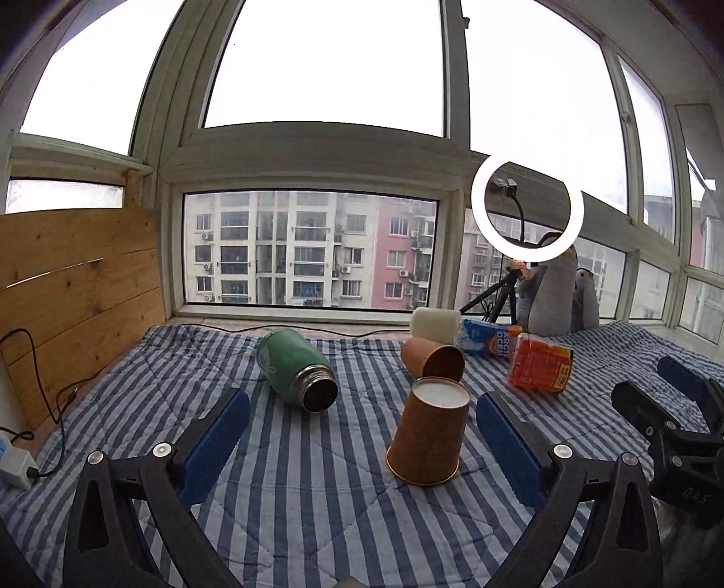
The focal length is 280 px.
Question: At what distance from the camera does the point at <316, 226> appear? (in cm)
Answer: 63.6

Question: depth of the striped bed seen at <294, 498>
(in cm)
Answer: 19.0

Question: depth from camera for the point at <127, 295>
(in cm)
Answer: 40.8

Question: I'm trying to tell which is farther from the camera, the point at <254, 326> or the point at <284, 528>.
Answer: point at <254, 326>

Question: Which one's nearer, the point at <321, 180> or the point at <521, 409>?
Answer: point at <521, 409>

Question: Give an estimate of the distance between the point at <591, 368> and the point at <127, 295>. (in cm)
Answer: 97.1

Question: How far apart are the striped bed seen at <294, 498> and the point at <321, 180> in real space, point to point? (in cm)
Answer: 58.4

